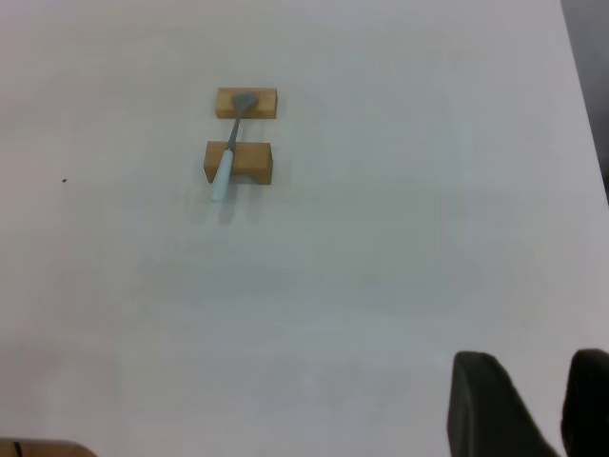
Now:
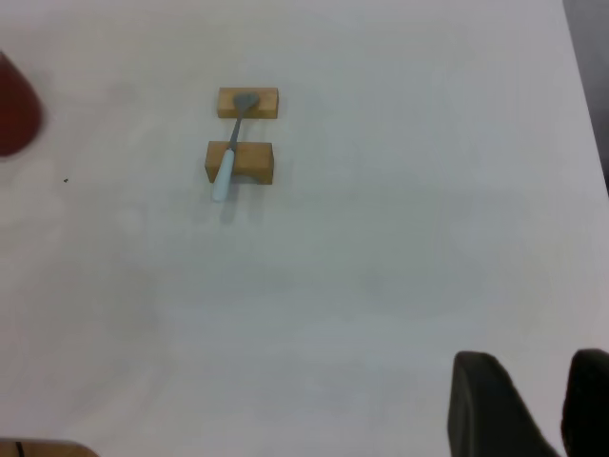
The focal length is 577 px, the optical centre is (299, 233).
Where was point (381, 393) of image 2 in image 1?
[379, 393]
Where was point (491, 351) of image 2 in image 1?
[490, 352]
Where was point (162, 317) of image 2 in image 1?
[160, 317]
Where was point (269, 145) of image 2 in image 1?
[268, 145]
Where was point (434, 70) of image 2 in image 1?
[432, 71]
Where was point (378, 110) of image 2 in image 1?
[376, 111]
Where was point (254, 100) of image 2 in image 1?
[253, 100]
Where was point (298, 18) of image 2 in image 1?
[297, 19]
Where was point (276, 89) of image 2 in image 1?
[275, 90]
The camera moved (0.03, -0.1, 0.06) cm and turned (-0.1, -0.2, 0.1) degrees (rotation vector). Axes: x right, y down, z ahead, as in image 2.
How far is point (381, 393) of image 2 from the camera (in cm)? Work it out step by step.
Same point in image 1: (379, 393)
Lens distortion: small
With the camera's turn undone = (379, 393) rotated by (0.1, 0.2, -0.1) degrees = (381, 392)
Shift in y = 392 − 393 = -1 px, too small to triangulate
Depth ≈ 45.9 cm
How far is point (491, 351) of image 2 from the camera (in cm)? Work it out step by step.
Same point in image 1: (490, 352)
Lens distortion: small
With the camera's turn undone = (490, 352) rotated by (0.1, 0.2, -0.1) degrees = (492, 351)
Shift in x = 492 − 491 = 1 px, too small to triangulate
Depth ≈ 47.3 cm
